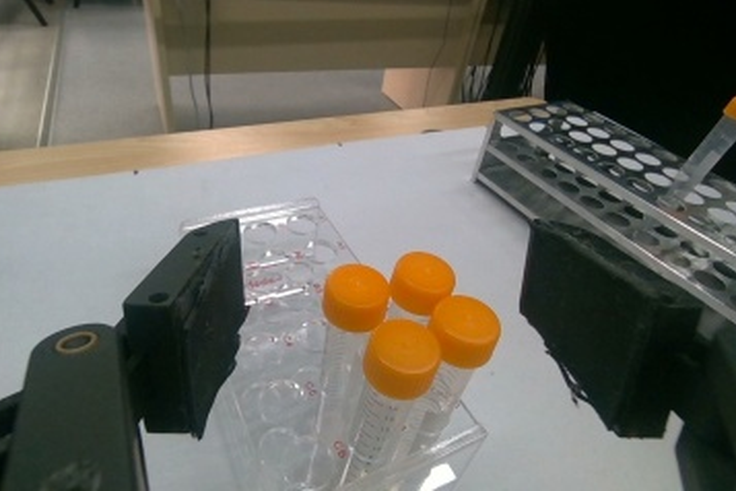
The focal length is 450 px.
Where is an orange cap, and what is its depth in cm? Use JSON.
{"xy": [403, 351], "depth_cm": 12.2}
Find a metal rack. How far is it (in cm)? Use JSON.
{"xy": [584, 149], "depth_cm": 34.9}
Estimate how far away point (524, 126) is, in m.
0.37
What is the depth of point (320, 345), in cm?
18.6
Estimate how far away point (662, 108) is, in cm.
109.1
